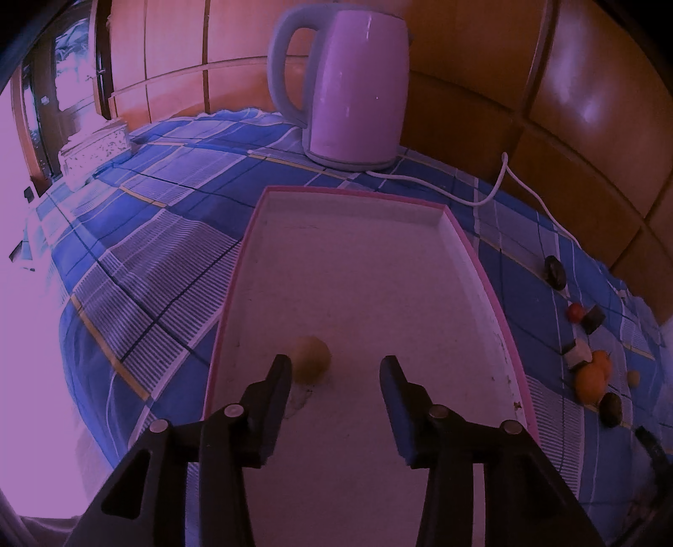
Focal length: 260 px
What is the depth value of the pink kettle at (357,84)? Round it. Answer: Looks like 0.24 metres.
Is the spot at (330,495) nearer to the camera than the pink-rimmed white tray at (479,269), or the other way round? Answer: It looks like the spot at (330,495) is nearer.
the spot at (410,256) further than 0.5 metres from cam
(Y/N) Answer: N
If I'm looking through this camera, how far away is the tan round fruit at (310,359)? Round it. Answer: Roughly 0.14 metres from the viewpoint.
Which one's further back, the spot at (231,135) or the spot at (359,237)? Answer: Looks like the spot at (231,135).
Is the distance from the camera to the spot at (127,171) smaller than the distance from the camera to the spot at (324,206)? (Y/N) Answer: N
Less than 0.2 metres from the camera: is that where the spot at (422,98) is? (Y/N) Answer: N
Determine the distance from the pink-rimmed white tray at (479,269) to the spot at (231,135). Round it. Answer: They're about 0.49 metres apart.
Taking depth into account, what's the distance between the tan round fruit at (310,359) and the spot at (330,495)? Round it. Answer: It's about 0.08 metres.
